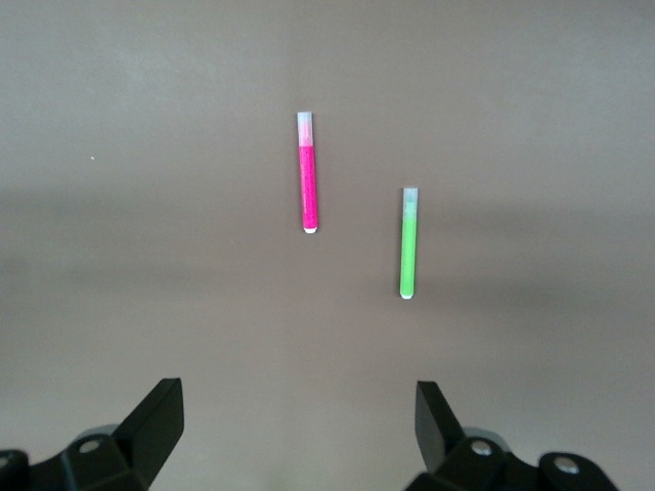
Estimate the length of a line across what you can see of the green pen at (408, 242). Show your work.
Real span ≈ 13.4 cm
Endpoints: (406, 299), (411, 187)
Apparent span = sqrt((411 - 406)^2 + (299 - 187)^2) = 112 px
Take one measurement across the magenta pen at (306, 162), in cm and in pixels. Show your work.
Real span ≈ 13.3 cm
Endpoints: (304, 111), (310, 232)
Apparent span = sqrt((310 - 304)^2 + (232 - 111)^2) = 121 px
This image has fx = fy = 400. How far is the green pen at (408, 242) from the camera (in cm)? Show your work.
Distance from the camera = focal length * real span / apparent span = 400 * 13.4 / 112 = 47.9 cm
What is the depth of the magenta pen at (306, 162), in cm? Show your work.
Distance from the camera = focal length * real span / apparent span = 400 * 13.3 / 121 = 44.0 cm
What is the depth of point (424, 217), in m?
0.46
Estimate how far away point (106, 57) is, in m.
0.42
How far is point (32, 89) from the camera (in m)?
0.43
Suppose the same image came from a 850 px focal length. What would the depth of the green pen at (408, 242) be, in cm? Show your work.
Distance from the camera = focal length * real span / apparent span = 850 * 13.4 / 112 = 101.7 cm
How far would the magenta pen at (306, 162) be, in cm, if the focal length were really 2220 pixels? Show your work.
Distance from the camera = focal length * real span / apparent span = 2220 * 13.3 / 121 = 244.0 cm
